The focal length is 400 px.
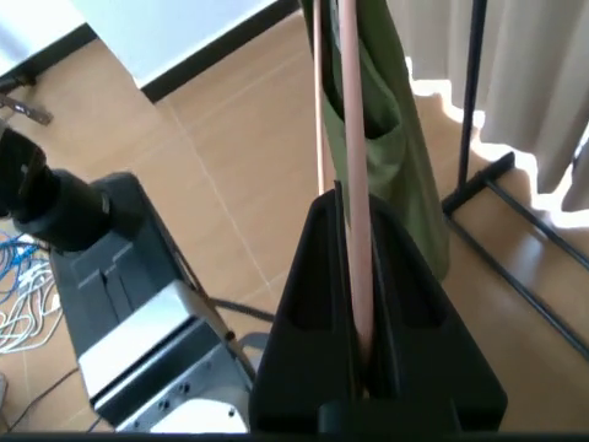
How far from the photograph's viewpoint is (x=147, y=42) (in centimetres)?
171.2

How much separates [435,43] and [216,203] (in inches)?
35.02

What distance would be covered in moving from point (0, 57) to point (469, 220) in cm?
250.4

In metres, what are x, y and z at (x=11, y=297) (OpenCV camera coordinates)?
(-1.044, 0.285, 1.539)

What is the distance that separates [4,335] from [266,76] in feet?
4.507

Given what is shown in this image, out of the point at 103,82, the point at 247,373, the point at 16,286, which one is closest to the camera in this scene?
the point at 247,373

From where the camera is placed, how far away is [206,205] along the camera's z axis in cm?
145.9

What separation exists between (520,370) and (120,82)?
81.23 inches

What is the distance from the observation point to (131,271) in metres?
0.471

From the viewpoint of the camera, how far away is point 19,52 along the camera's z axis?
225.1 cm

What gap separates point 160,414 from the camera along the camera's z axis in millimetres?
406

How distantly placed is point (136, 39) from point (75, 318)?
153.2cm

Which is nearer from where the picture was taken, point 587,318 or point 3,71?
point 587,318

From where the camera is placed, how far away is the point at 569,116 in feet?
2.694

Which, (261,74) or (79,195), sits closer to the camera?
(79,195)

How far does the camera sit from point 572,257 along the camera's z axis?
96.4 centimetres

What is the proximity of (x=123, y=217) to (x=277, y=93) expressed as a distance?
1226 mm

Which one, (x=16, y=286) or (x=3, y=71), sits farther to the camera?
(x=3, y=71)

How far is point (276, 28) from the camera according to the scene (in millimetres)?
1815

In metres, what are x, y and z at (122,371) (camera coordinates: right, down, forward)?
(-0.175, 0.154, 0.417)

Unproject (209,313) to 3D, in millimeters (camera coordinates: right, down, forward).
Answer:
(-91, 101, 439)

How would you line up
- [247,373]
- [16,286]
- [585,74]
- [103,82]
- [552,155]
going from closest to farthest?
[247,373] → [585,74] → [552,155] → [16,286] → [103,82]

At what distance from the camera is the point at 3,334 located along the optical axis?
4.820ft
